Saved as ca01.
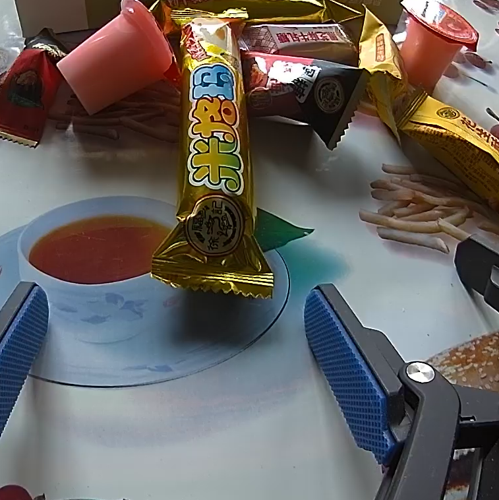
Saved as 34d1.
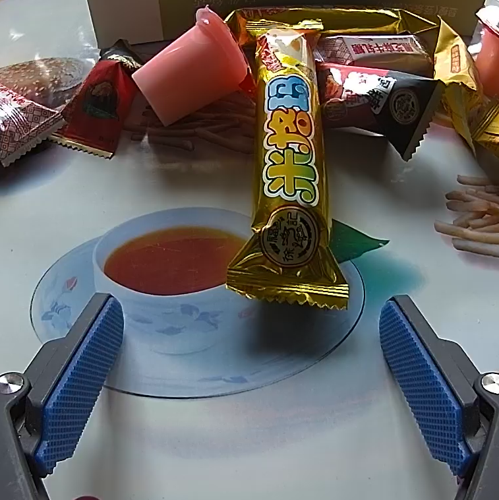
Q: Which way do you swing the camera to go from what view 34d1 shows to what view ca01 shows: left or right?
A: right
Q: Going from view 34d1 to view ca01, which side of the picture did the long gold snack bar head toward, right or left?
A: left
